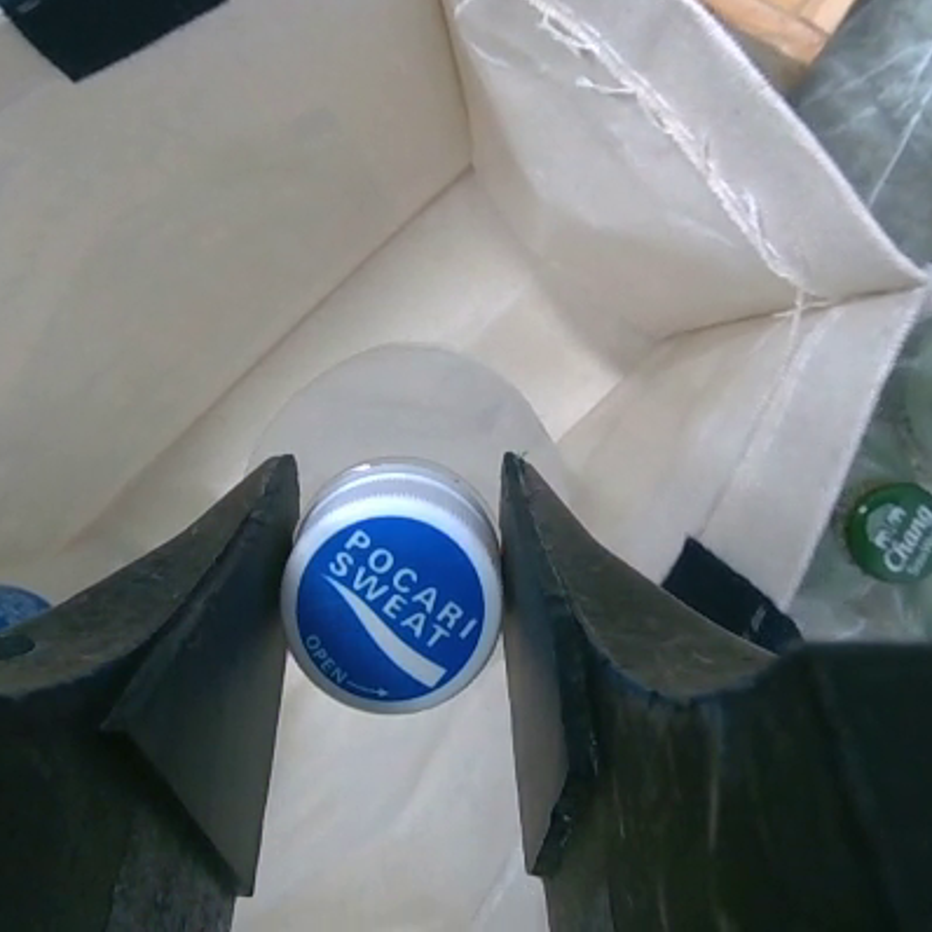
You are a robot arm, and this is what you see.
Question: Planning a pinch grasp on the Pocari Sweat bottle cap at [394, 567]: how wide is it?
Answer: approx. 0.027 m

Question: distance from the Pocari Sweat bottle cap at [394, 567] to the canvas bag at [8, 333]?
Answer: approx. 0.185 m

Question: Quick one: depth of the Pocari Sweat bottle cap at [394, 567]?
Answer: approx. 0.113 m

